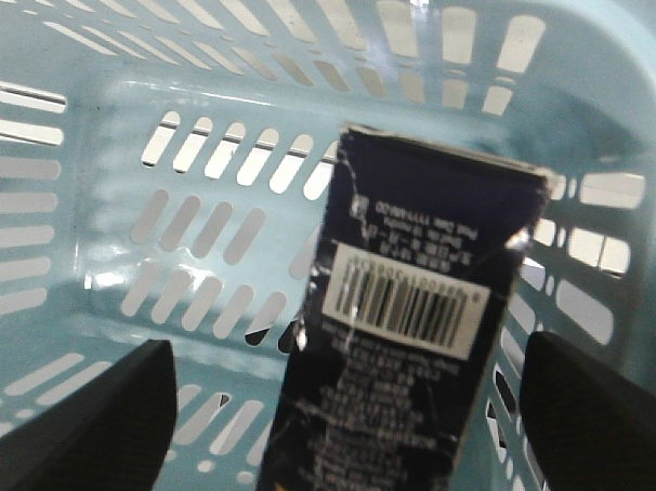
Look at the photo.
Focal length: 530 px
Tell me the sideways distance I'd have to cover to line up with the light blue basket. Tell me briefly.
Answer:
My estimate is 113 mm left.
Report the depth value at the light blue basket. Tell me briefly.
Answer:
It's about 292 mm away.
